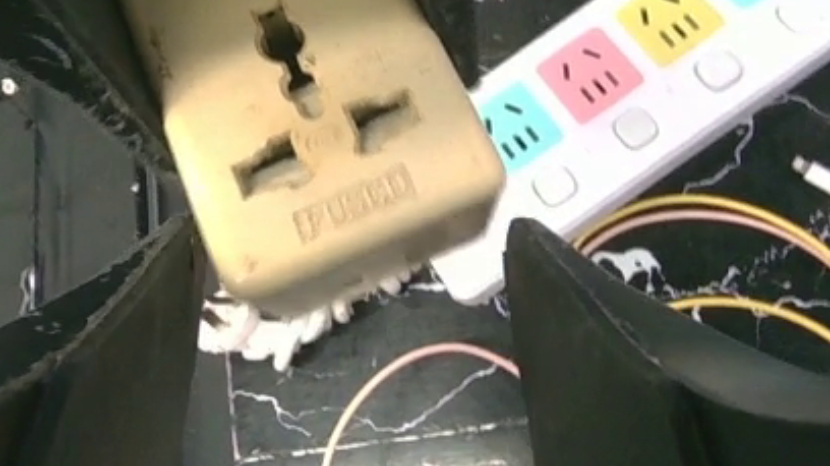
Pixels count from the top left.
(1) How far are the pincers' tips from the beige travel adapter located at (x=336, y=155)? (in cm) Answer in JSON.
Solution: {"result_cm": 3.2}
(2) Estimate the left/right move needed to align the gripper with the white power strip located at (x=715, y=27). (in cm) Answer in JSON. Count left as positive.
Solution: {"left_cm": -15.2}
(3) Estimate depth: the white power strip located at (x=715, y=27). (in cm) Answer in JSON.
Solution: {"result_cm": 33.7}
